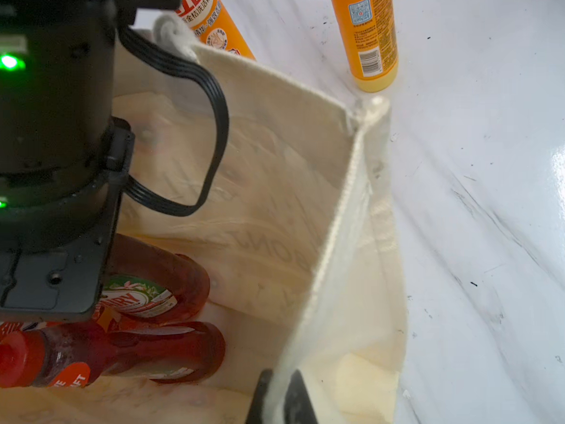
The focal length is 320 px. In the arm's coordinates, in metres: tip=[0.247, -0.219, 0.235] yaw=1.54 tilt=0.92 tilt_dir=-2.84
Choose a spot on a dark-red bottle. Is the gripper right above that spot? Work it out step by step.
Dark-red bottle: at (61, 355)
Spot straight below the gripper: (383, 359)
Gap right in the image ≈ -0.176 m
Gap up in the image ≈ 0.006 m
Image right, in the arm's axes = (cos(yaw), sin(yaw)) = (cos(1.54), sin(1.54)) = (0.031, 1.000)
Image up, in the arm's axes = (-sin(yaw), cos(yaw)) = (-1.000, 0.031)
Move = gap right × image right + gap up × image up = -0.176 × (0.031, 1.000) + 0.006 × (-1.000, 0.031) = (-0.011, -0.176) m
Goal = tip + move = (0.247, -0.219) + (-0.011, -0.176) = (0.236, -0.395) m
Length of the move = √((-0.011)² + (-0.176)²) = 0.176 m
Lined up (within 0.02 m)? 0.176 ≥ 0.02, so no
